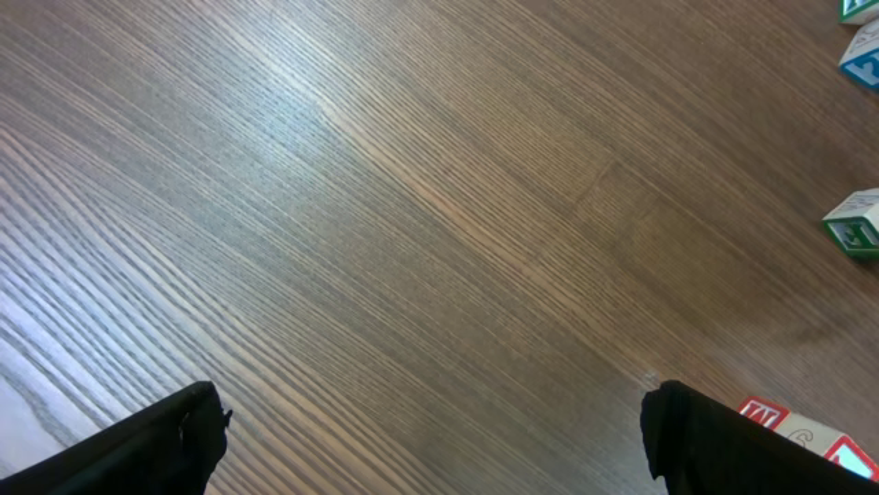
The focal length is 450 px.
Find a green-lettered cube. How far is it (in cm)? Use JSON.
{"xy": [853, 220], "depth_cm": 27.1}
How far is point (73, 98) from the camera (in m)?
0.261
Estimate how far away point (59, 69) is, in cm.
26.1
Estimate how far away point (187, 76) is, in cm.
26.7
